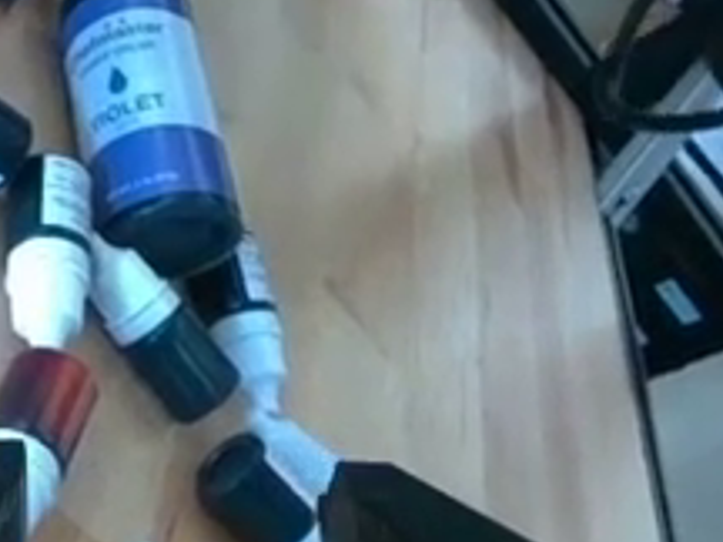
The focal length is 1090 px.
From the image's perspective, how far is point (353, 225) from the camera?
14.91 inches

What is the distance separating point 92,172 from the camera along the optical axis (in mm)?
243

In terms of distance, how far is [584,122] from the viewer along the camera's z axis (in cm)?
74.8

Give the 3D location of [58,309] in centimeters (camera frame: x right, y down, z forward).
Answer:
(-6.1, 0.8, 21.2)

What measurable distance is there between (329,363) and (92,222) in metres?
0.106

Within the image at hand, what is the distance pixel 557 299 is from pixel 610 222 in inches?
6.54

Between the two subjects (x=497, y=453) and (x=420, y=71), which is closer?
(x=497, y=453)

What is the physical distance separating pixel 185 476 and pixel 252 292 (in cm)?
5.2

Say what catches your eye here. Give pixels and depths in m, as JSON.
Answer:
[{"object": "loose bottles", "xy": [128, 195], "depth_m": 0.235}]

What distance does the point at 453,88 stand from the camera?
1.791 ft

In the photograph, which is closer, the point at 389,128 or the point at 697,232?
the point at 389,128

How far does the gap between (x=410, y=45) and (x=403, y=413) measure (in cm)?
23.0

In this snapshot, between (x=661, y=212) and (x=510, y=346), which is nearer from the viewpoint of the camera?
(x=510, y=346)

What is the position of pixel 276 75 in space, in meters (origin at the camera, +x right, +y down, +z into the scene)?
(-0.031, -0.067, 0.381)

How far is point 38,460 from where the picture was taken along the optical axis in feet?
0.587

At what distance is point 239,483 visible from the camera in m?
0.235

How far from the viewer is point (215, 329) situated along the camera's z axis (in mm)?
264

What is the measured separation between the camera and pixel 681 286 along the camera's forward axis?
83.0 cm
